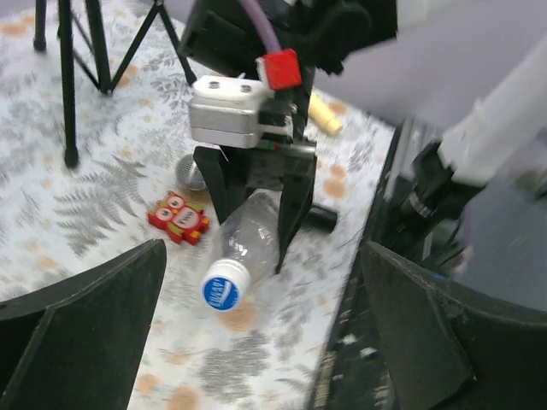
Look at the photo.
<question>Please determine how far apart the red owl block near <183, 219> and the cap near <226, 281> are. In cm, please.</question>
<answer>22.0 cm</answer>
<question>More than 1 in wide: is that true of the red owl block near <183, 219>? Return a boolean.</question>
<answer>True</answer>
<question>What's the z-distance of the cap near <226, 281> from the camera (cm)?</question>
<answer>21.7 cm</answer>
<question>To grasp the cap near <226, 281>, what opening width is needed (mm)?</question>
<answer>27 mm</answer>
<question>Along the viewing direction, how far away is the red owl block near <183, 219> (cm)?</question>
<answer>42.0 cm</answer>
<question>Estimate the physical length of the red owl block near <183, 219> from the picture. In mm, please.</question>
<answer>69 mm</answer>
